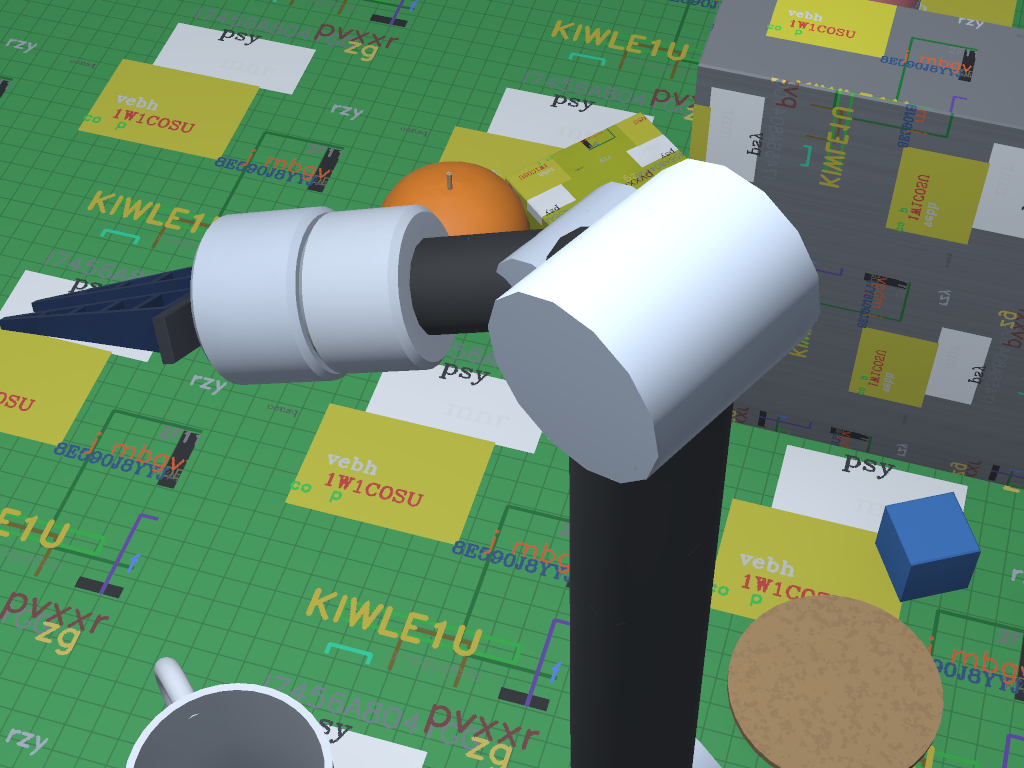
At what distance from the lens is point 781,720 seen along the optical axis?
0.77 meters

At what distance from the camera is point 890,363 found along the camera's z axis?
0.80 m

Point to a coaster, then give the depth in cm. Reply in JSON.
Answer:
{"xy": [834, 687], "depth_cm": 77.9}

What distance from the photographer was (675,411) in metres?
0.39

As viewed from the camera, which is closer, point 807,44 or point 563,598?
point 807,44

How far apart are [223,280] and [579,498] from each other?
1.023 feet

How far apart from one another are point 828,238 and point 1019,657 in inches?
8.20

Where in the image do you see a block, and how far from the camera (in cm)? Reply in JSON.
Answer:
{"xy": [927, 546], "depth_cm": 78.9}

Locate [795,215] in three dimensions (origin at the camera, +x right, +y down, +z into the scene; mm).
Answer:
(120, -71, 750)

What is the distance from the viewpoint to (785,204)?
747mm

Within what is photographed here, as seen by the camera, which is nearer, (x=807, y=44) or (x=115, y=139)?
(x=807, y=44)

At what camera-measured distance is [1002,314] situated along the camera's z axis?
29.87 inches

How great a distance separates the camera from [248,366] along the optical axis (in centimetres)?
73.6

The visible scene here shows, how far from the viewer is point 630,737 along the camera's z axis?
0.53 m

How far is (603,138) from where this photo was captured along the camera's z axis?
3.125 ft

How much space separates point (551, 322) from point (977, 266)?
1.316 feet

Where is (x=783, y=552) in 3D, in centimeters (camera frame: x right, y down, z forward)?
(12.6, 7.8, 82.7)

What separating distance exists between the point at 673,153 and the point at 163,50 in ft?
1.03

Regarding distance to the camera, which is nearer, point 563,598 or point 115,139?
point 563,598
